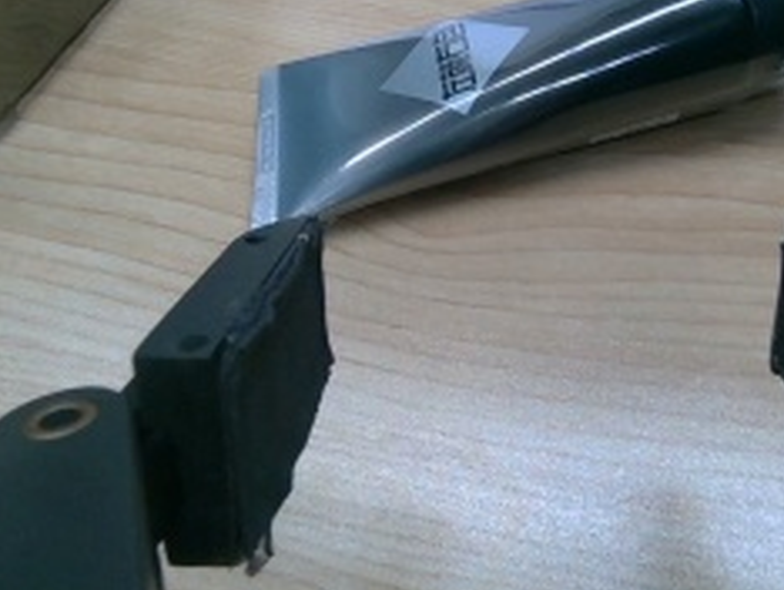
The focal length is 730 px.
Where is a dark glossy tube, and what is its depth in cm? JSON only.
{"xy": [581, 65], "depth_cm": 17.0}
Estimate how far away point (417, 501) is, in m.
0.137
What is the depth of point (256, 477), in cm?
7.2
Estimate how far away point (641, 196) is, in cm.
17.8
